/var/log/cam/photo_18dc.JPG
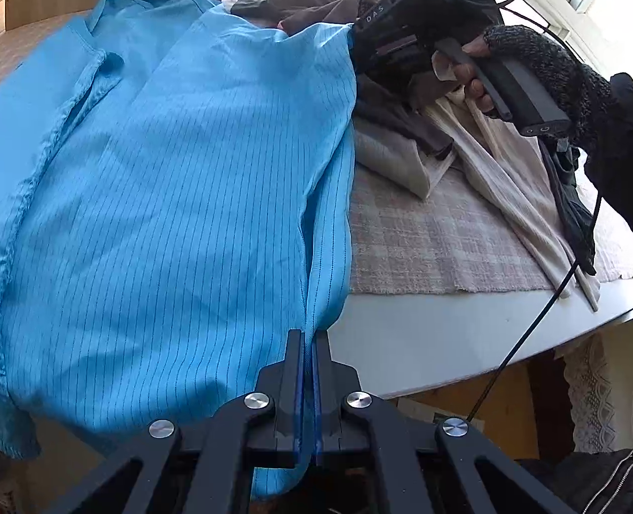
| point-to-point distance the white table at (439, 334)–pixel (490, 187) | 20.5 centimeters |
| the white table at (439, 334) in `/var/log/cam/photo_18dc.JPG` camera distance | 22.0 centimeters |
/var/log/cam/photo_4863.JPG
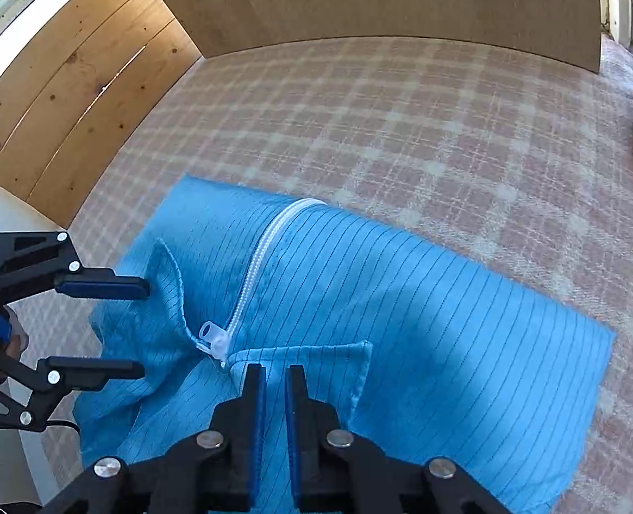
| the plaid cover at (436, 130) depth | 23.9 centimeters |
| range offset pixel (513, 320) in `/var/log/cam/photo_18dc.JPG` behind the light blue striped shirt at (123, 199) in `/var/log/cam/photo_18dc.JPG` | 7.6 centimeters |
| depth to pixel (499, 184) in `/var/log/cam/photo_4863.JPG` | 20.0 centimeters |
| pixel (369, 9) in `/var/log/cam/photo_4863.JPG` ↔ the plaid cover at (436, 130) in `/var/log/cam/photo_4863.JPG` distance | 18.0 centimeters |
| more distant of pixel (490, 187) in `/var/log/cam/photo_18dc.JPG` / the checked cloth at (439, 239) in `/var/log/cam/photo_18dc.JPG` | pixel (490, 187) in `/var/log/cam/photo_18dc.JPG` |
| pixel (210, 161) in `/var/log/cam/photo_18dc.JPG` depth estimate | 21.6 centimeters |
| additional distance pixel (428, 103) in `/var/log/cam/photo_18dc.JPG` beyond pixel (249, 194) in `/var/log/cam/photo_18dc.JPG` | 10.9 centimeters |
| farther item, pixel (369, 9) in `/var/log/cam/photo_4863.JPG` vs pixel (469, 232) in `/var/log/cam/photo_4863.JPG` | pixel (369, 9) in `/var/log/cam/photo_4863.JPG` |
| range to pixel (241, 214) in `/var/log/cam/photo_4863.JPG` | 19.5 centimeters |
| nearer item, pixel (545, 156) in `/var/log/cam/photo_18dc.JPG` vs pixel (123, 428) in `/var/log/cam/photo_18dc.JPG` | pixel (123, 428) in `/var/log/cam/photo_18dc.JPG` |
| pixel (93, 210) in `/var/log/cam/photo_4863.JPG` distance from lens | 44.5 centimeters |
